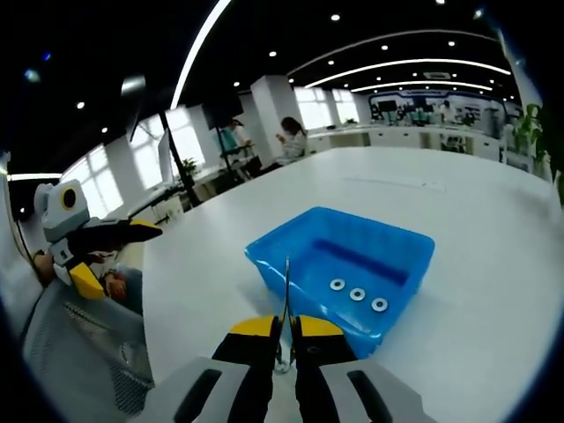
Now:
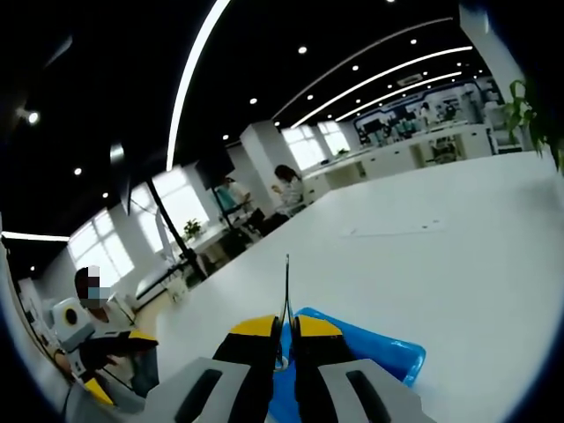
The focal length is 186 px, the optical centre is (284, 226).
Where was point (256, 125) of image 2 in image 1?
[269, 78]
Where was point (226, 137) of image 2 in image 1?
[237, 84]
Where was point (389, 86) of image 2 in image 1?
[414, 75]
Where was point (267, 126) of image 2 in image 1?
[281, 81]
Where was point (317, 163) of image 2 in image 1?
[323, 127]
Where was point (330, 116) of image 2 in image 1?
[346, 86]
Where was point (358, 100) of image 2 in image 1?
[378, 78]
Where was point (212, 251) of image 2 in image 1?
[205, 189]
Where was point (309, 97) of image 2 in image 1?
[330, 62]
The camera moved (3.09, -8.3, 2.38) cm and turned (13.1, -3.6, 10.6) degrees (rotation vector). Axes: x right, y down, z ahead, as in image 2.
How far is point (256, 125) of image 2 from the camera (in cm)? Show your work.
Same point in image 1: (269, 78)
Lens distortion: too large to triangulate
Depth by eye ≈ 372.6 cm
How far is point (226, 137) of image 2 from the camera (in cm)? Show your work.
Same point in image 1: (237, 84)
Lens distortion: too large to triangulate
Depth by eye ≈ 402.5 cm
